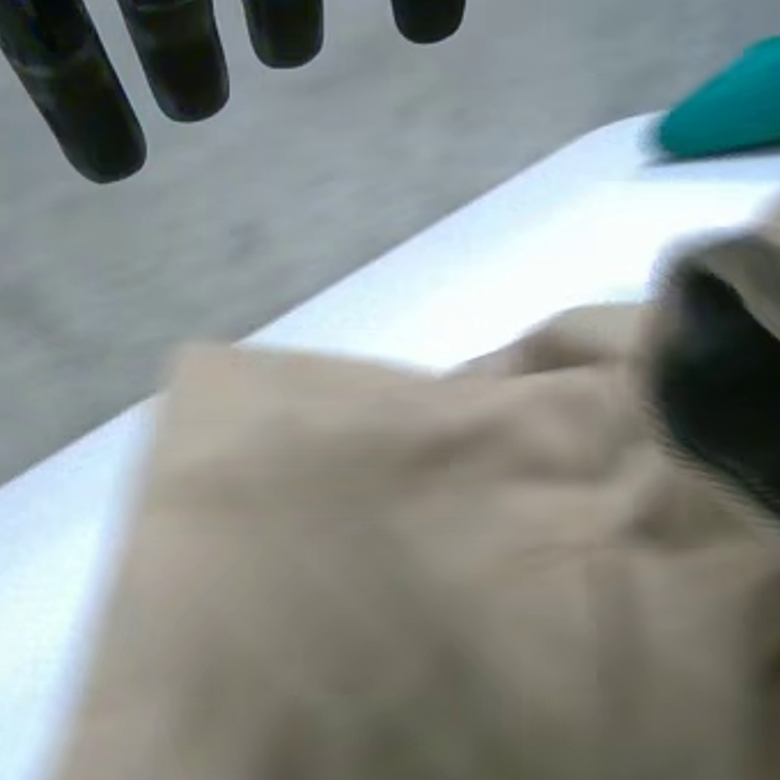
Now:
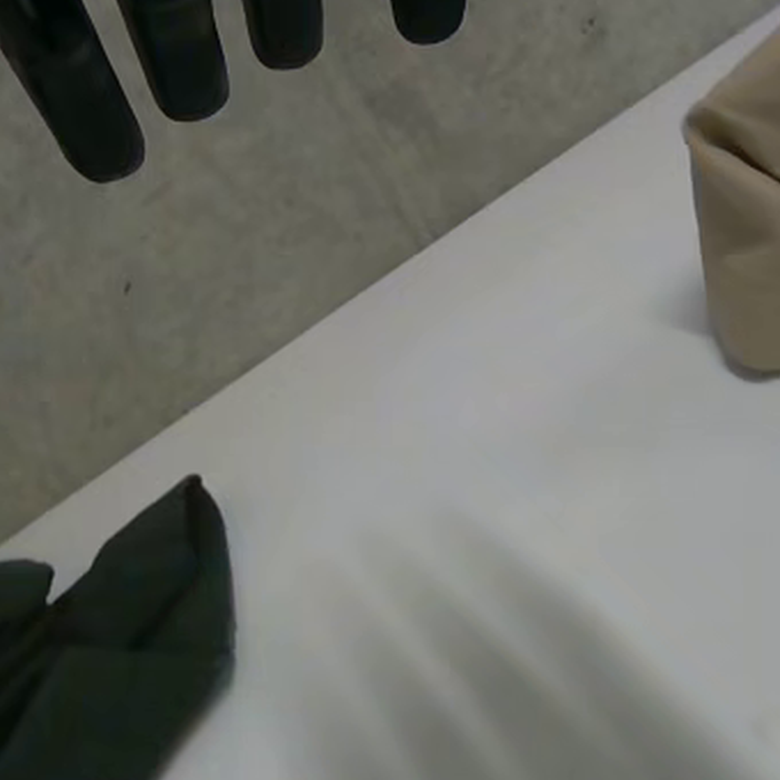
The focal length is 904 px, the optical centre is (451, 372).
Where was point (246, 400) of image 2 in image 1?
out of view
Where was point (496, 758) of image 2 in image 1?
out of view
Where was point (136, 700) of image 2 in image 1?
out of view
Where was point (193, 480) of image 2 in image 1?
out of view
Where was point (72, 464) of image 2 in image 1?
out of view
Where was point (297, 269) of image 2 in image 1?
out of view
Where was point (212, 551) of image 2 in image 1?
out of view
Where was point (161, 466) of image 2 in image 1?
out of view
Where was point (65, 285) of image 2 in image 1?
out of view
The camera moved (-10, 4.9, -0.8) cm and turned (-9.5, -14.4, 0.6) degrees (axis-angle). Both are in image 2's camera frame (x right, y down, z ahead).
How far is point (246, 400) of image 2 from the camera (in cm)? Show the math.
In image 1: out of view, so can't triangulate
Estimated depth ≈ 61.4 cm
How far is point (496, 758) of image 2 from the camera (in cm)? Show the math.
In image 1: out of view, so can't triangulate
Estimated depth ≈ 24.7 cm
